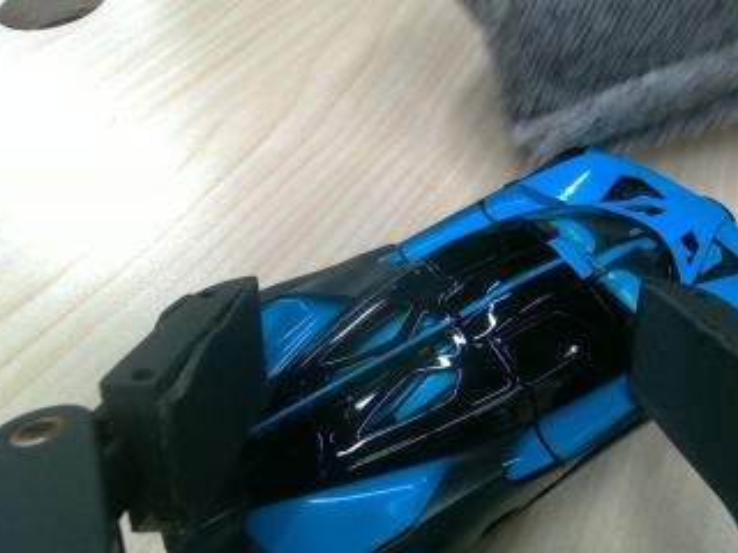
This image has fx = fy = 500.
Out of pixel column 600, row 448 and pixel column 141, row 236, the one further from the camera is pixel column 141, row 236.
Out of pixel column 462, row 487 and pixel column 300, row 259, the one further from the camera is pixel column 300, row 259.
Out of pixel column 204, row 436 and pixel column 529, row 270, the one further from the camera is pixel column 529, row 270.
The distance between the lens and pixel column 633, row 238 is 5 inches.
